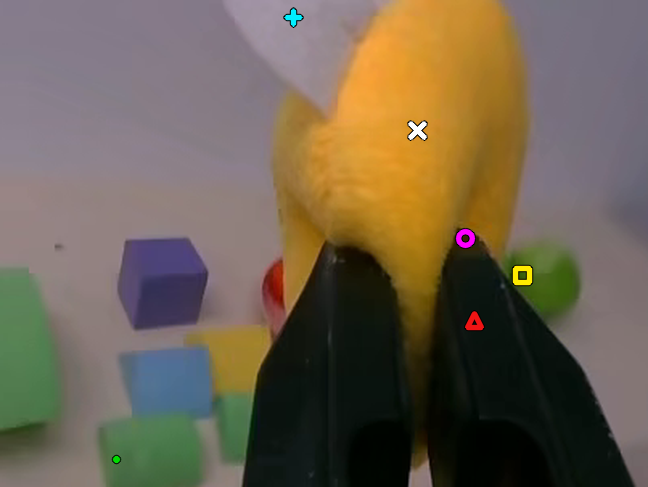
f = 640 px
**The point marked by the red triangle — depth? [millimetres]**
approx. 69 mm

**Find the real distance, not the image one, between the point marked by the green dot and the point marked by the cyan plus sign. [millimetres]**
approx. 313 mm

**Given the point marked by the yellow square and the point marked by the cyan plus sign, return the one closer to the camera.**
the point marked by the cyan plus sign

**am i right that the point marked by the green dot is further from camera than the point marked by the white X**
yep

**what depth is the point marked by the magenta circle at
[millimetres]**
approx. 83 mm

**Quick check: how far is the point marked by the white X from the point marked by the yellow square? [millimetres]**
approx. 552 mm

